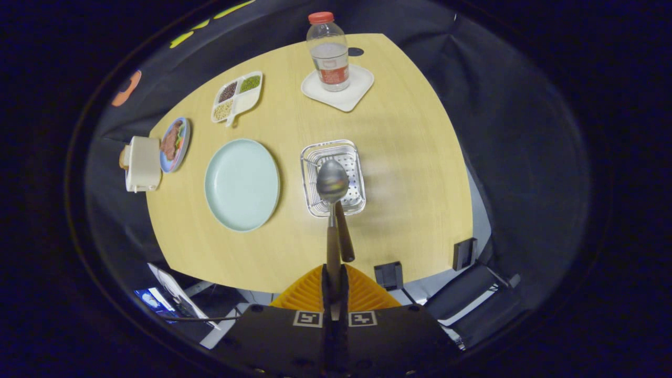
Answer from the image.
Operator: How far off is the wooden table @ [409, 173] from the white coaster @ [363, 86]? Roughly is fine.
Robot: Just about 23 cm.
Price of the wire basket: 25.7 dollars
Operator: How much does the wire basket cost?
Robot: 25.7 dollars
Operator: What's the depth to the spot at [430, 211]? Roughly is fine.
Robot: About 28 cm.
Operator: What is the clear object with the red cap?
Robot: It is a plastic bottle.
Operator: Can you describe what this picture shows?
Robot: A gripper holds a metal utensil over a light wooden table set with a plate, a wire basket, a divided tray of food and a bottle.
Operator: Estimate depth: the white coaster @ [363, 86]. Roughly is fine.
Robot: Looks like 28 cm.
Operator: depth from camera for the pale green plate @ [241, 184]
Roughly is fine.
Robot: Depth: 31 cm.
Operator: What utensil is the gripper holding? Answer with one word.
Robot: Spoon
